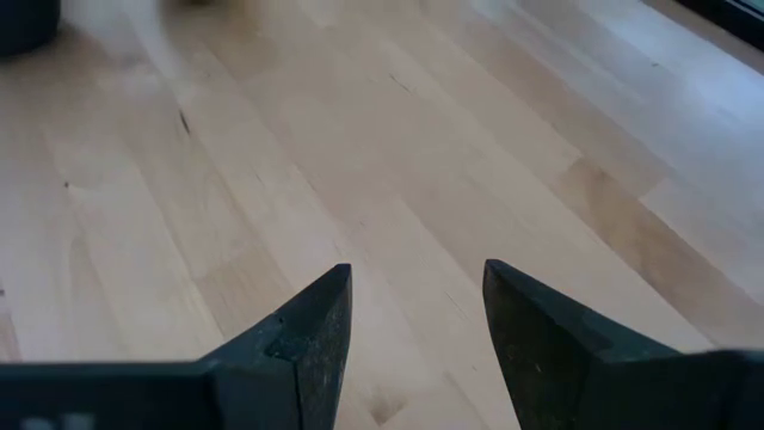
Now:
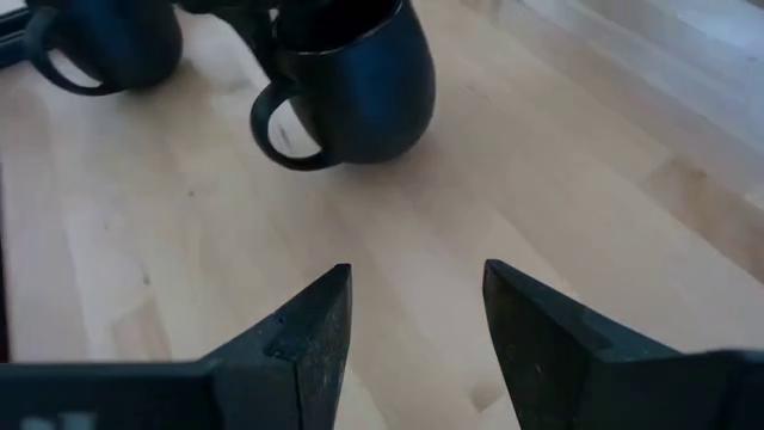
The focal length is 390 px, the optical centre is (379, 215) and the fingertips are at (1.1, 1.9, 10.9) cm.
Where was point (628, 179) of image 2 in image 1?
[538, 179]
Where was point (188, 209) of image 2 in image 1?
[58, 206]
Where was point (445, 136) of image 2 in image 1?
[356, 121]
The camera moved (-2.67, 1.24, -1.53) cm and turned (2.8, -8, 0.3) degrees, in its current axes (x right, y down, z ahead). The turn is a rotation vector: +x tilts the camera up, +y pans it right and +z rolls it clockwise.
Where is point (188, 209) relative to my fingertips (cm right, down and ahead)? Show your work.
Match in image 1: (58, 206)
Lens distortion: small
Corrected for the turn = (58, 206) rotated by (-2.8, 8, -0.3) degrees = (140, 226)
Disparity in x = 140 - 188 = -48 px
Pixels from centre = 140 - 379 = -239 px
Depth = (focal length · move right - pixels from centre · move ahead) / disparity = (390 · (-2.67) - (-239) · (-1.53)) / (-48) = (-1041.3 - 365.67) / (-48) = -1406.97 / (-48) = 29.3 cm
Right of the camera ≈ -14.6 cm
Down from the camera ≈ -0.4 cm
Offset = (right, down, depth) - fingertips = (-14.6, -0.4, 29.3) - (1.1, 1.9, 10.9) = (-15.7, -2.3, 18.4) cm
Would closing now pinch that exact spot? no
